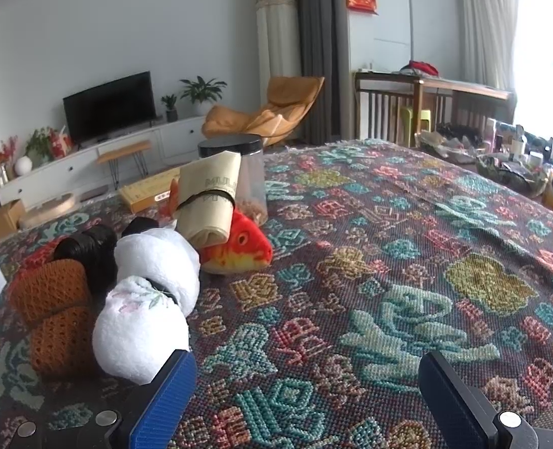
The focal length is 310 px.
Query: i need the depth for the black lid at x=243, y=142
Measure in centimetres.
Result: Approximately 37.9 centimetres
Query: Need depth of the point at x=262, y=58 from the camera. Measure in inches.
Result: Approximately 105.2 inches
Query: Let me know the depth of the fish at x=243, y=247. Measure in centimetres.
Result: Approximately 29.7 centimetres
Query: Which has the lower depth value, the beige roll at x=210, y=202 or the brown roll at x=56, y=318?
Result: The brown roll
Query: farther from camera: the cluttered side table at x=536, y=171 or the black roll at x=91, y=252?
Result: The cluttered side table
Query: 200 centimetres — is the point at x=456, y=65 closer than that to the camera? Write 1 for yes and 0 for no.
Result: 0
